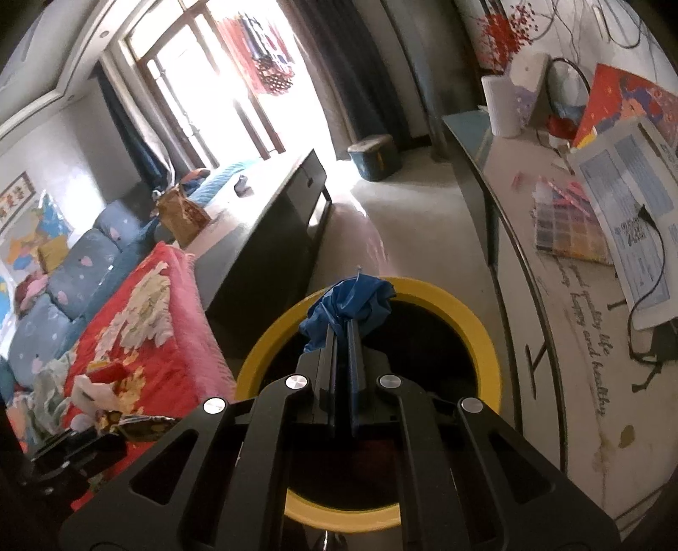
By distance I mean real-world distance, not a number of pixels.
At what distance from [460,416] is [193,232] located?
1.22m

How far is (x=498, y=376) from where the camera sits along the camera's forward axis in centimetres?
16.7

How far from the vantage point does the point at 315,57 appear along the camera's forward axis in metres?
1.36

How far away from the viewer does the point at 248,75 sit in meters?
1.83

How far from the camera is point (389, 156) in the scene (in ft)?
5.27

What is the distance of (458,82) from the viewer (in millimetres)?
1142

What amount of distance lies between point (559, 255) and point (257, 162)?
2.38 meters

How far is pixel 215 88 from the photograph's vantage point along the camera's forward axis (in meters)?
1.89

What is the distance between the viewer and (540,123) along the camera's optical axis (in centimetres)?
55.6

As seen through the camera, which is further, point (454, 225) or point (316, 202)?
point (316, 202)

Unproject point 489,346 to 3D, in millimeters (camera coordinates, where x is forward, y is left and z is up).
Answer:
(189, -128, -65)

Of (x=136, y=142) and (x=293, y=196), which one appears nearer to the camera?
(x=293, y=196)

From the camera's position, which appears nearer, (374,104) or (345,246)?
(345,246)

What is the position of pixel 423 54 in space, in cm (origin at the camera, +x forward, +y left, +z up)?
(104.7, -47.8, 122.7)

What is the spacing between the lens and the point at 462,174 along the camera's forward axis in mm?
828

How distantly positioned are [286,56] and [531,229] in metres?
2.82

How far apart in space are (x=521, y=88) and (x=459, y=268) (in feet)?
2.33

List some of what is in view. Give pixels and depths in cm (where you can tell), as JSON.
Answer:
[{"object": "crumpled blue glove", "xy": [352, 301], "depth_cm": 12.5}, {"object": "sofa", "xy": [55, 288]}, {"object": "dark cabinet", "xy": [271, 229], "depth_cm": 92.8}, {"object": "glass side table", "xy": [564, 322]}]
